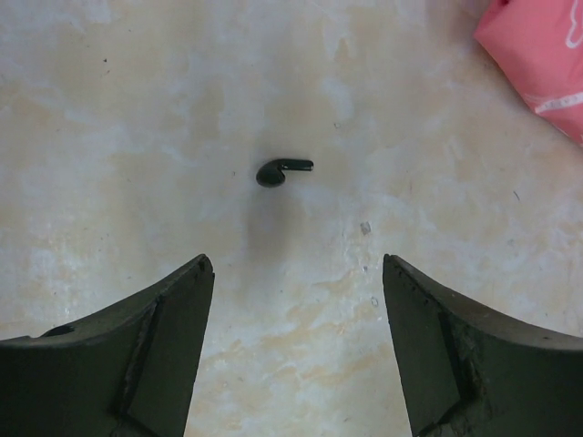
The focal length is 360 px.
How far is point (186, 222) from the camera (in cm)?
19.2
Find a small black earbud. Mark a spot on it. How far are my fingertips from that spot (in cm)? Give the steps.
Where the fingertips would meet: at (298, 265), depth ≈ 14.9 cm
Small black earbud: at (270, 175), depth ≈ 18.9 cm
Forward = object depth - fingertip depth = 18.9 - 14.9 = 4.0 cm
Right of the fingertips ≈ -1.5 cm
Down from the fingertips ≈ -4.2 cm
Total distance = sqrt(forward^2 + right^2 + down^2) = sqrt(4.0^2 + (-1.5)^2 + (-4.2)^2) = 6.0 cm
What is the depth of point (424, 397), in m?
0.099
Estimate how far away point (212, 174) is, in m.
0.191
